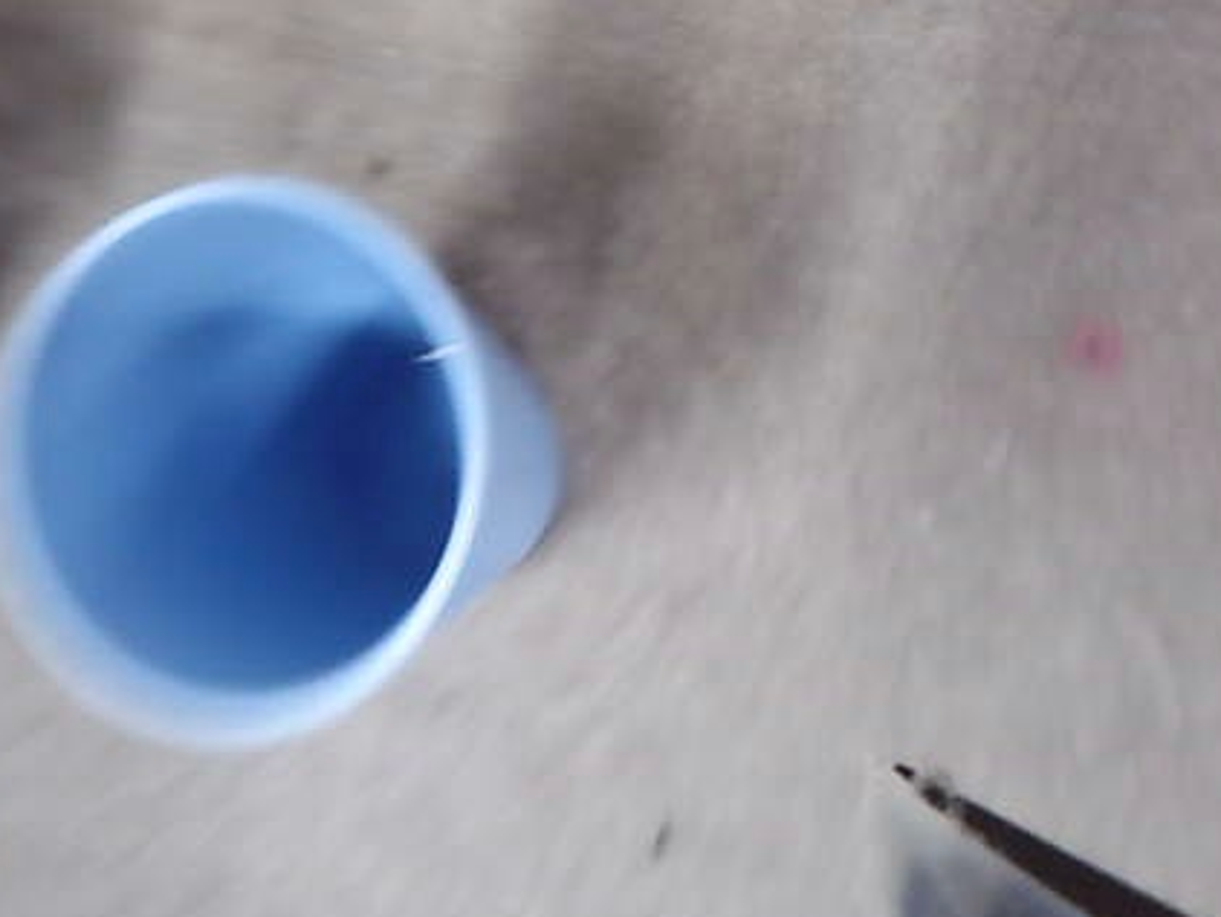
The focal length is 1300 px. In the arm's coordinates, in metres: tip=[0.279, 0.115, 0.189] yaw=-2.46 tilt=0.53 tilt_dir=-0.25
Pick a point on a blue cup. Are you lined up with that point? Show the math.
Blue cup: at (264, 455)
Going straight down, the gripper lands at: (707, 715)
Error right in the image ≈ -0.087 m
Error up in the image ≈ 0.054 m
Image right, in the arm's axes = (cos(yaw), sin(yaw)) = (cos(-2.46), sin(-2.46)) = (-0.777, -0.630)
Image up, in the arm's axes = (-sin(yaw), cos(yaw)) = (0.630, -0.777)
Move = error right × image right + error up × image up = -0.087 × (-0.777, -0.630) + 0.054 × (0.630, -0.777) = (0.102, 0.013) m
New position = tip + move = (0.279, 0.115) + (0.102, 0.013) = (0.381, 0.128) m
Length of the move = √(0.102² + 0.013²) = 0.103 m
Lined up (within 0.02 m)? 0.103 ≥ 0.02, so no
